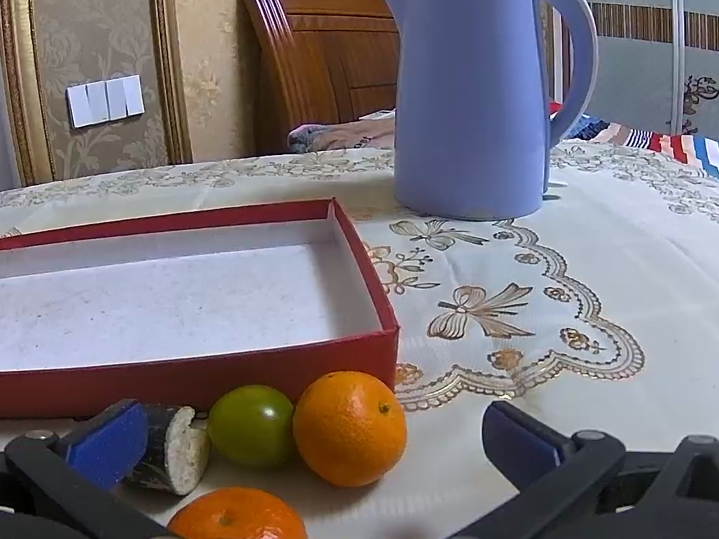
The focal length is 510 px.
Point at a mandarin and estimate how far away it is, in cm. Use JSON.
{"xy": [349, 419], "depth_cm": 16.6}
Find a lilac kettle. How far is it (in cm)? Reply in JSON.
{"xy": [474, 135], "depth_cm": 40.8}
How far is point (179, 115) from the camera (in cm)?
112.6
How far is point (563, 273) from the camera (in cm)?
32.0
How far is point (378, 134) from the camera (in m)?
1.20
